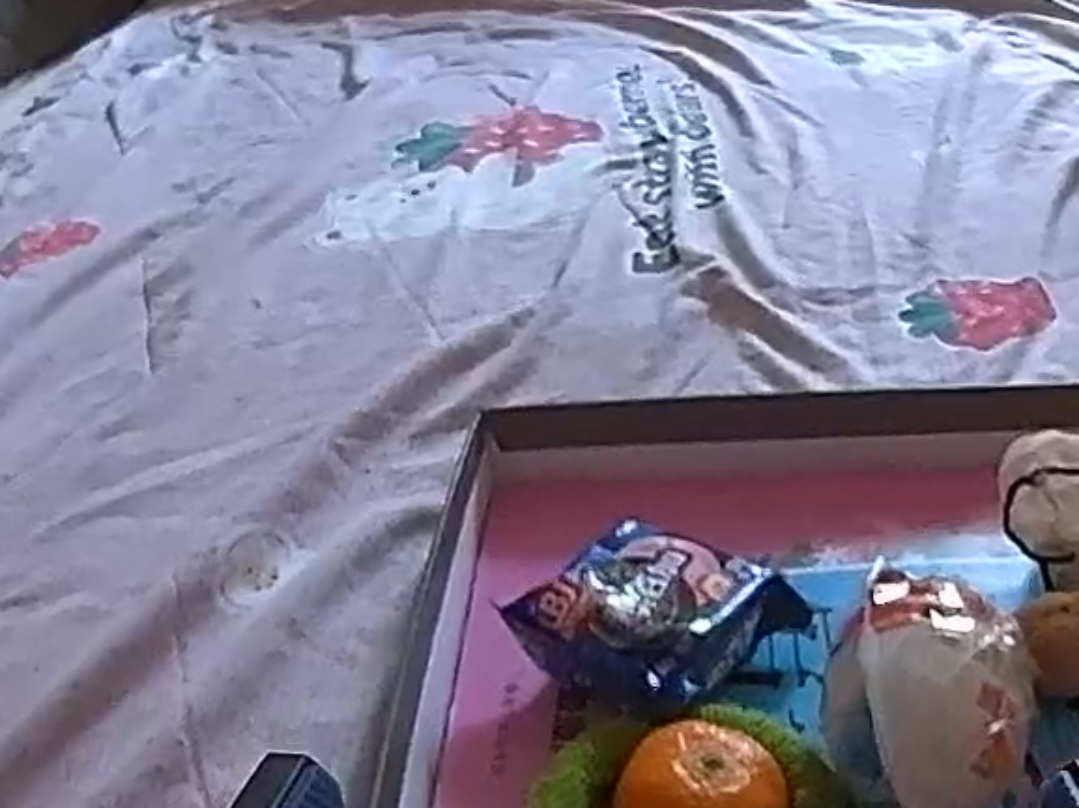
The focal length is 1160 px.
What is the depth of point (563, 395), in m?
0.440
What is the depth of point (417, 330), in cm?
47.4
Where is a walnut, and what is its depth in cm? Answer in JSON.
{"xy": [1072, 642], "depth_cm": 29.3}
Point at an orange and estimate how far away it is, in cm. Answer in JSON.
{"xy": [698, 807], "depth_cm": 25.1}
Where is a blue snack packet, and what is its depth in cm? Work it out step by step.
Location: (647, 620)
Opposite edges: (558, 683), (741, 557)
Apparent size = √((741 − 558)² + (683 − 557)²) = 222 px
Real size ≈ 6.3 cm
Depth = focal length × real size ÷ apparent size = 1160 × 6.3 ÷ 222 = 32.9 cm
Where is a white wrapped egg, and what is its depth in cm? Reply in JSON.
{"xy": [937, 704], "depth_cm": 25.2}
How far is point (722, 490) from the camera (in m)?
0.388
